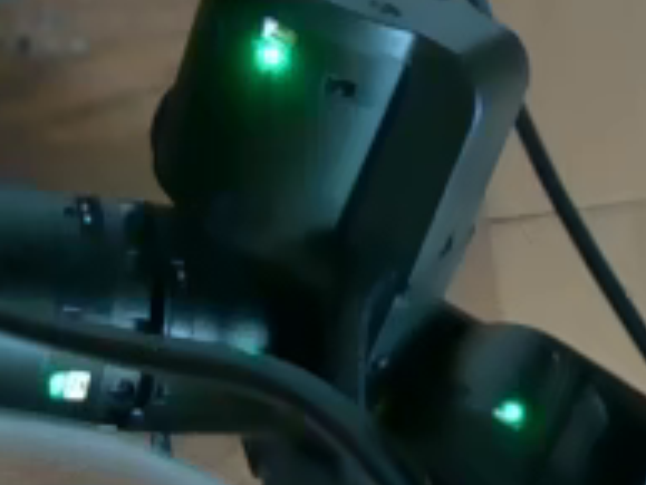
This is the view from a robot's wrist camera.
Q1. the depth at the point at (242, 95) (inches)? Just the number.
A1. 8.9

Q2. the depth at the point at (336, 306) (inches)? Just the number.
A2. 9.5

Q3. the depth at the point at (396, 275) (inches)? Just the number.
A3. 9.2

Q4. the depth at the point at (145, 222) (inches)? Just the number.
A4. 10.2

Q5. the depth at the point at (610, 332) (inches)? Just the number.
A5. 34.8

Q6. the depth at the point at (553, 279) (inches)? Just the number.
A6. 35.8

